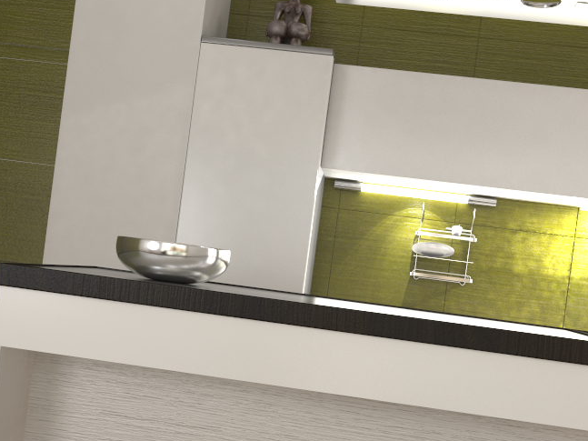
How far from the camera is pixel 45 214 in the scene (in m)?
3.29

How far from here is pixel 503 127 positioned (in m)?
3.28

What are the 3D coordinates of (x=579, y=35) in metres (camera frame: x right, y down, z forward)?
(1.25, -0.81, 3.61)

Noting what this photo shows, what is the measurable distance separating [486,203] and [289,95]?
101cm

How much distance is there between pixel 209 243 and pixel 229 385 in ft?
4.10

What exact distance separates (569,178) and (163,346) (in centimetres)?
203

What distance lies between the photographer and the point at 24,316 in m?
1.88

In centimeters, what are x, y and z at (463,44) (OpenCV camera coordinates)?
(76, -78, 365)

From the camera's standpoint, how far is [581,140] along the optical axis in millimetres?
3247

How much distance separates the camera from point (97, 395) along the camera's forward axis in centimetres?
206

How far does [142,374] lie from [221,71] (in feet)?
5.14

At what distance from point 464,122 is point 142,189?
133cm

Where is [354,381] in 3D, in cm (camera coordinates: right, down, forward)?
(14, 36, 180)

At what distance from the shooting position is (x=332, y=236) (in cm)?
365

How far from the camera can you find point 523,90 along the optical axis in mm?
3281

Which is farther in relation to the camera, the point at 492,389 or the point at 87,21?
the point at 87,21

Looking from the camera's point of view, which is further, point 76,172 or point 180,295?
point 76,172

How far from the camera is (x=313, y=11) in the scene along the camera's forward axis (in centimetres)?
372

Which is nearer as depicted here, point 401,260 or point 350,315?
point 350,315

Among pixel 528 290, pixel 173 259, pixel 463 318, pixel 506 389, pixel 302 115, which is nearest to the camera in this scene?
pixel 506 389

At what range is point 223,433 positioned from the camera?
202 cm

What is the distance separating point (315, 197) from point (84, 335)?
153 cm

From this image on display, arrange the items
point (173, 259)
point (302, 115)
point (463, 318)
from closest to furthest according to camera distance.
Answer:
point (173, 259), point (463, 318), point (302, 115)
